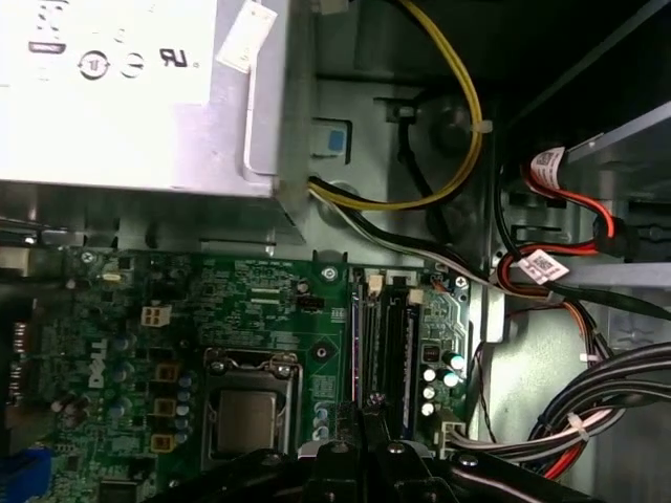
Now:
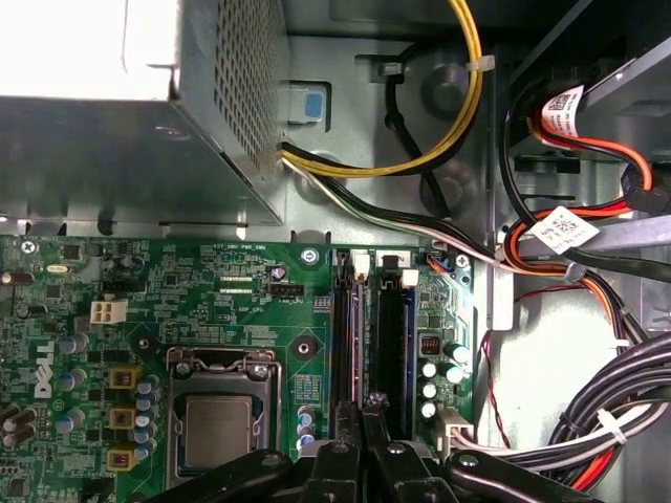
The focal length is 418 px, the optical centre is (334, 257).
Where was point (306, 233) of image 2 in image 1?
[326, 252]
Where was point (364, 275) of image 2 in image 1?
[376, 292]
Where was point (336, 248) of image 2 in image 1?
[352, 267]
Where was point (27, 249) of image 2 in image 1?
[86, 259]
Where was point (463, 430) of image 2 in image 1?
[457, 427]
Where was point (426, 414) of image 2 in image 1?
[425, 412]
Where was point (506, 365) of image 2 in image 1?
[496, 372]
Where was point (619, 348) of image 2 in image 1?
[589, 362]
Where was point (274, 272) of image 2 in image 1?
[298, 287]
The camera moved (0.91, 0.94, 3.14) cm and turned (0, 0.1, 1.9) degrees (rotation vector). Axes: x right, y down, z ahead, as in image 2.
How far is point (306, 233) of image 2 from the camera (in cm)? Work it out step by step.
In image 1: (326, 252)
Lens distortion: small
Without the rotation = (326, 252) rotated by (0, -0.1, -1.9) degrees = (325, 252)
Shift in x = 325 - 306 = 19 px
Pixels from centre = 325 - 334 = -9 px
Depth = (focal length * move right - pixels from centre * move ahead) / shift = (418 * 0.91 - (-9) * 3.14) / 19 = (380.38 - (-28.26)) / 19 = 408.64 / 19 = 21.5 cm
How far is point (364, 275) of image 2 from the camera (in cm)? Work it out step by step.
In image 1: (376, 292)
Lens distortion: small
Without the rotation = (376, 292) rotated by (0, -0.1, -1.9) degrees = (376, 291)
Shift in y = 291 - 275 = 16 px
Pixels from centre = 291 - 257 = 34 px
Depth = (focal length * move down - pixels from centre * move ahead) / shift = (418 * 0.94 - 34 * 3.14) / 16 = (392.92 - 106.76) / 16 = 286.16 / 16 = 17.9 cm
